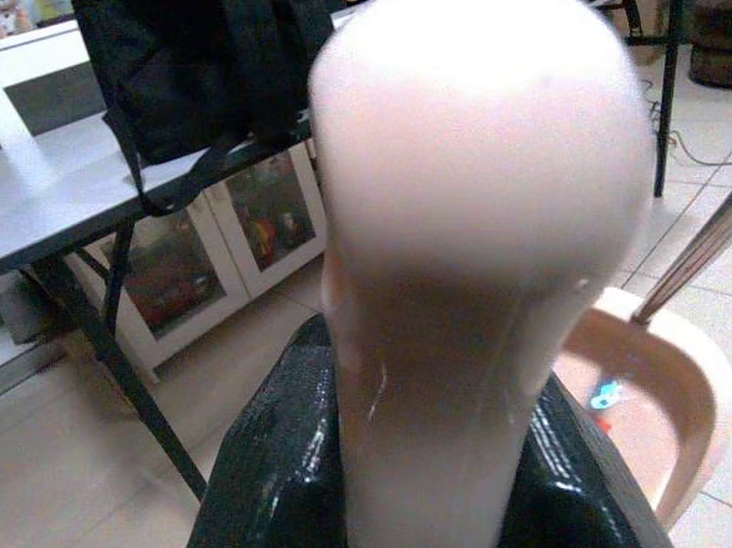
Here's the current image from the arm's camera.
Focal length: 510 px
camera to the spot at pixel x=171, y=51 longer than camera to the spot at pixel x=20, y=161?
no

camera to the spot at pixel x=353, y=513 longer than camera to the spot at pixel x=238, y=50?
no

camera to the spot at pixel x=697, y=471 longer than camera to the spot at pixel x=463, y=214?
yes

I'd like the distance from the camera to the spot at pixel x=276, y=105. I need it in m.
0.507 m

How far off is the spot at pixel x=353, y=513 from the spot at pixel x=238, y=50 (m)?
0.476 m

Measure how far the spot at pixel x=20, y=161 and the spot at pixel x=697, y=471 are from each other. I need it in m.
0.930 m

